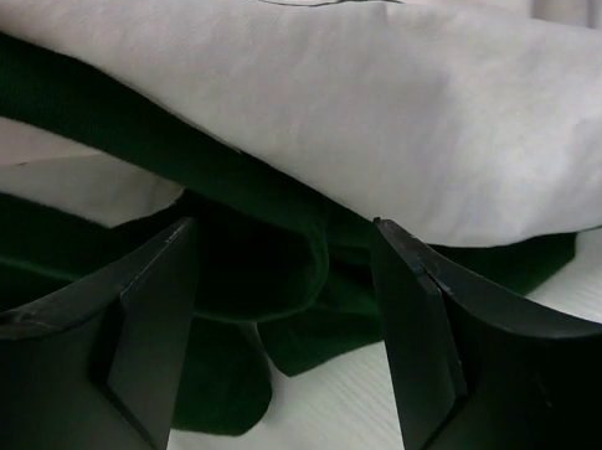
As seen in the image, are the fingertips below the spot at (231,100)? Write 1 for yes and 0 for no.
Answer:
1
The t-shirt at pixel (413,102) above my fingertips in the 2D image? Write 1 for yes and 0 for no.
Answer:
1
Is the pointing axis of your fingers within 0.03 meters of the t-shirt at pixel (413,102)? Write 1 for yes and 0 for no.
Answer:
0
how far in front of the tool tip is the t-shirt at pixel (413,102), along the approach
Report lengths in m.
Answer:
0.047
